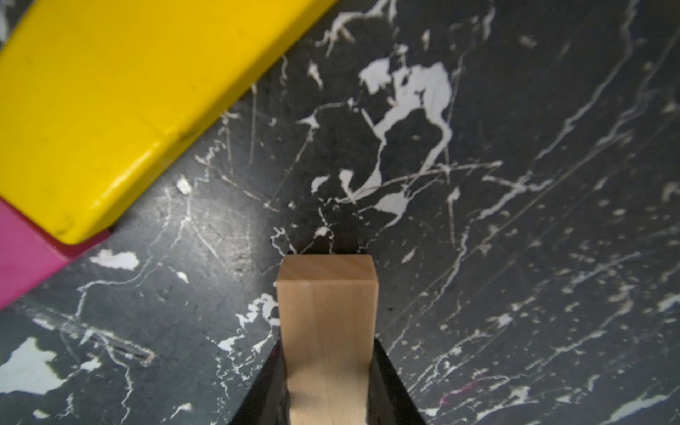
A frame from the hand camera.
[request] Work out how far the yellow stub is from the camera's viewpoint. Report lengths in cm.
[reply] 4.5
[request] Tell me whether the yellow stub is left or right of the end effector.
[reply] left
